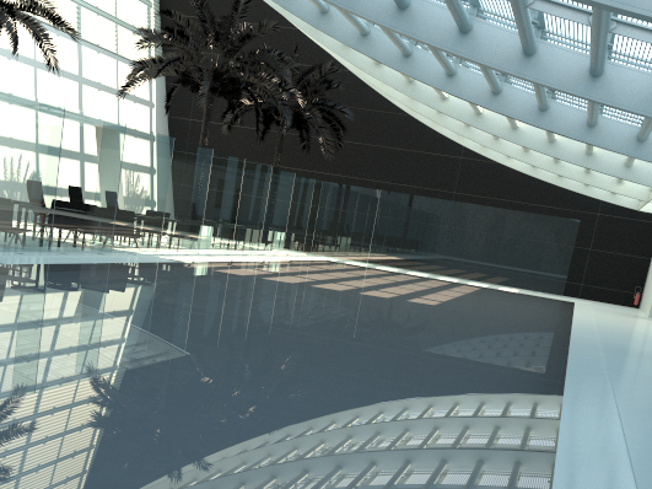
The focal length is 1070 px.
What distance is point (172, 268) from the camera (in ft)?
72.6

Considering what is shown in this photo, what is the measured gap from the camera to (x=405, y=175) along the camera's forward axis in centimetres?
4164

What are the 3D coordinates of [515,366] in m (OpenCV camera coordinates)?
(2.47, 1.59, 14.22)

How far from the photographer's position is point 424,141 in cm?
4151

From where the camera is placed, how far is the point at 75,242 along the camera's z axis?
21512 mm

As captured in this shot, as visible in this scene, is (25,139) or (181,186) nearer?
(25,139)

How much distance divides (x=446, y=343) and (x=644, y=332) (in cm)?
1145

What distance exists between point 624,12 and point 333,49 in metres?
19.5

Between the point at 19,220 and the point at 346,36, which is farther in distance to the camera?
the point at 346,36

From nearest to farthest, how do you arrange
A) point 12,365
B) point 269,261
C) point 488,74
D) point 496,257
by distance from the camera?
point 12,365 < point 488,74 < point 269,261 < point 496,257

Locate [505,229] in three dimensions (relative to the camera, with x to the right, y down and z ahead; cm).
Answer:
(627, -43, 3950)

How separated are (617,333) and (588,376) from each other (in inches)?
385

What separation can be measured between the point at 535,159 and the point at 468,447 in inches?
1057

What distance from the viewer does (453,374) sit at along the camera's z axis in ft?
40.6

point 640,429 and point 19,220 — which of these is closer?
point 640,429

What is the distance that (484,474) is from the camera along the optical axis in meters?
7.16

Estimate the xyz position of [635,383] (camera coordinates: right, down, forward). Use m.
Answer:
(3.98, 1.80, 14.11)

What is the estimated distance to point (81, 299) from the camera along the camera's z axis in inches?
542

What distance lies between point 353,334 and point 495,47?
4564 mm

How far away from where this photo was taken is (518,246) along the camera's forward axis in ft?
129

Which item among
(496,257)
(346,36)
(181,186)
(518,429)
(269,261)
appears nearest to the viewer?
(518,429)

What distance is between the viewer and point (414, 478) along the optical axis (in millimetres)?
6688

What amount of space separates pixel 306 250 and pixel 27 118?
2177 centimetres
